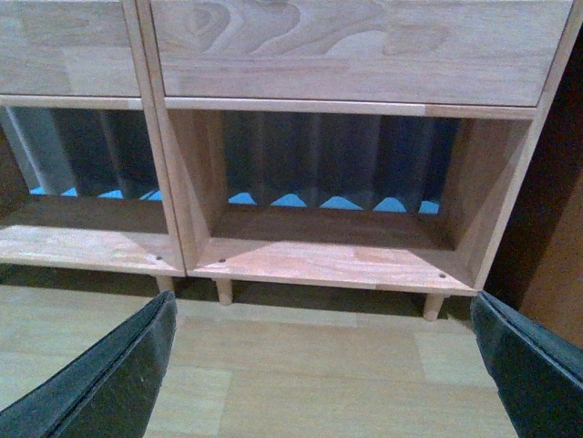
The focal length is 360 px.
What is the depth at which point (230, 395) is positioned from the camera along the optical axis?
660 mm

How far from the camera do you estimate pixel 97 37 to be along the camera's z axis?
509 millimetres

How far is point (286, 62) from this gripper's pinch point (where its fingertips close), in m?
0.47

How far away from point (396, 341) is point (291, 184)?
1.503 feet

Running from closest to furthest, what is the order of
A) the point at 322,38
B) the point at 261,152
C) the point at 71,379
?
the point at 71,379, the point at 322,38, the point at 261,152

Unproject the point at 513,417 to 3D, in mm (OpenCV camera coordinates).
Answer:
(53, 46, 85)

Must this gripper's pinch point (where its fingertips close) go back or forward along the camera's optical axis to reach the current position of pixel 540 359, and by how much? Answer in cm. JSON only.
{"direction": "back", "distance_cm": 2.5}

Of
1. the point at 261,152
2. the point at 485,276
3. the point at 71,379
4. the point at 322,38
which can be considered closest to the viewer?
the point at 71,379

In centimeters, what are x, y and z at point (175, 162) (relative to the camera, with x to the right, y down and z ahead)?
(-19.9, -10.3, 62.0)

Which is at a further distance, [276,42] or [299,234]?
[299,234]

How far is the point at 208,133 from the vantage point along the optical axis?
2.440 feet

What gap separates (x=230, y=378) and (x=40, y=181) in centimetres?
78.8

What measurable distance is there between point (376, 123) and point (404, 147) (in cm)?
9.7

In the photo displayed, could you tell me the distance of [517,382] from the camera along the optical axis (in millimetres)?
83

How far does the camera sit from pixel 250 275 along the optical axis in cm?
76.1

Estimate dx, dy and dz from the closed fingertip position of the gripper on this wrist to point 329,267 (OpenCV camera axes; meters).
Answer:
(0.073, 0.073, 0.678)

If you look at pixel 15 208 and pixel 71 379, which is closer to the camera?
pixel 71 379

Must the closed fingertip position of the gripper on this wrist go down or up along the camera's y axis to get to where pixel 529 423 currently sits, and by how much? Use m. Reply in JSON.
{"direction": "down", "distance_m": 0.022}

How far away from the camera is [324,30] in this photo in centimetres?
47.4

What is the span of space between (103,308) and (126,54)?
0.57 metres

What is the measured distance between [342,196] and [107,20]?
25.12 inches

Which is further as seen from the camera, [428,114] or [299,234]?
[299,234]

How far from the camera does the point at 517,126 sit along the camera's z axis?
542mm

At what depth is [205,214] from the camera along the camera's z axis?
2.585 feet

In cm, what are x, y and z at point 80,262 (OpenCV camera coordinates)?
(-46.4, 8.6, 79.1)

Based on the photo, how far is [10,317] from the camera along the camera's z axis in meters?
0.82

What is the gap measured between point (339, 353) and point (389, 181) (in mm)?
454
